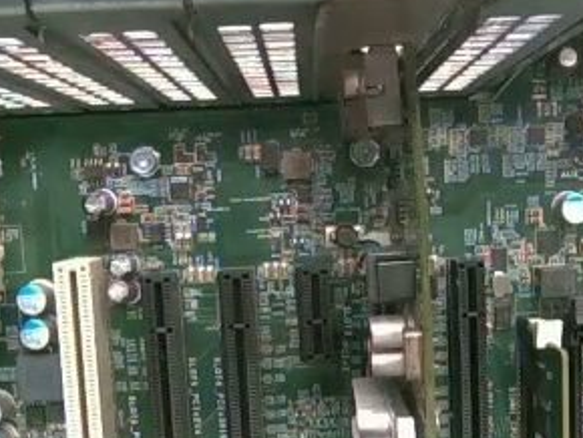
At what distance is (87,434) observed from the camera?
0.683ft

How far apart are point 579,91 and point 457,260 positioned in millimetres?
57

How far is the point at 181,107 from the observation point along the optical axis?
8.51 inches

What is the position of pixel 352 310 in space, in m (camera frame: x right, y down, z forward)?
(0.017, 0.025, 0.217)

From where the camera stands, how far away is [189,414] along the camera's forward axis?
21.9cm

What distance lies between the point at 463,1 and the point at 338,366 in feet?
0.420

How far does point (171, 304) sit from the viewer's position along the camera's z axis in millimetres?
217

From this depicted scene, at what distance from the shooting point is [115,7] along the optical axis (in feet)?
0.356

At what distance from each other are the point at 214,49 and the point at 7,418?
0.433 ft

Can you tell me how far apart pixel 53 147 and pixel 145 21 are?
0.370ft

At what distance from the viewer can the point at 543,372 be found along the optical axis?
8.04 inches

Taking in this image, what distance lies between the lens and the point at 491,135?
216 millimetres

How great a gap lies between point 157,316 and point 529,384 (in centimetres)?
10.4

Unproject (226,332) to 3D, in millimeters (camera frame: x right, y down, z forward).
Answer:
(-18, 31, 218)

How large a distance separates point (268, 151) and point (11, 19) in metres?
0.111

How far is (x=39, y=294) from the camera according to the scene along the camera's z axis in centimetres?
21.2

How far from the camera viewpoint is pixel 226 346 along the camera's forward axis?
0.715 ft

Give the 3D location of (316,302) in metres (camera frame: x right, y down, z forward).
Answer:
(0.007, 0.023, 0.214)
